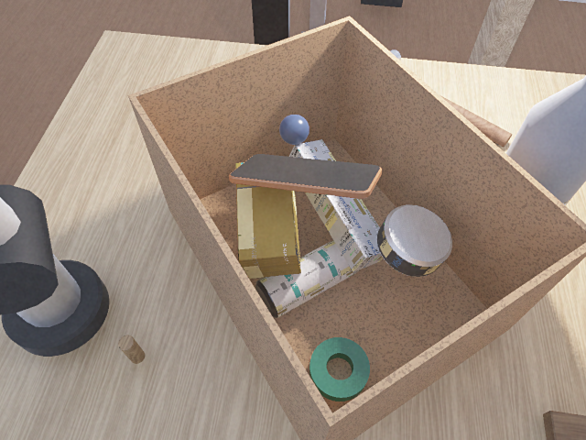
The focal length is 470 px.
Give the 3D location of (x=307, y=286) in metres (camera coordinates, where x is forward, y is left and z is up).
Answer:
(0.582, -0.018, -0.082)

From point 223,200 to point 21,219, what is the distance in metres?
0.295

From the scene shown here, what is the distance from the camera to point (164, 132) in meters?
0.580

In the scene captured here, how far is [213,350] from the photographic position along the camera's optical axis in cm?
58.6

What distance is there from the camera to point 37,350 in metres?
0.559

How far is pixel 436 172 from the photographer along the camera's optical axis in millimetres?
584

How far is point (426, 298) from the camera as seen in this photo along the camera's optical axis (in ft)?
2.046

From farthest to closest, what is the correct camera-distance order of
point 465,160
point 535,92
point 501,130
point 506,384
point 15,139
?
point 15,139
point 535,92
point 501,130
point 506,384
point 465,160

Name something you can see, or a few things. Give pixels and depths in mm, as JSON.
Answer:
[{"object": "cylinder", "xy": [131, 349], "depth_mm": 540}, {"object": "can", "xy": [306, 283], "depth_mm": 582}, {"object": "phone", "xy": [308, 175], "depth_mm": 501}, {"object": "box", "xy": [267, 231], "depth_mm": 531}]

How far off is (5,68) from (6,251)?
2127 millimetres

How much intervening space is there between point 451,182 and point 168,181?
1.103ft

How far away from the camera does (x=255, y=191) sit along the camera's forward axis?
21.72 inches

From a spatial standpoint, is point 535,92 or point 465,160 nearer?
point 465,160

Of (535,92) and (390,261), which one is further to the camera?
(535,92)

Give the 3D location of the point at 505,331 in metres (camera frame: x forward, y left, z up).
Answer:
(0.595, -0.272, -0.142)

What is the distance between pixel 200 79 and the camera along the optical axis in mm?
550

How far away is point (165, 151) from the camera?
0.476 metres

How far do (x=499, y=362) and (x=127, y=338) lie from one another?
44.9cm
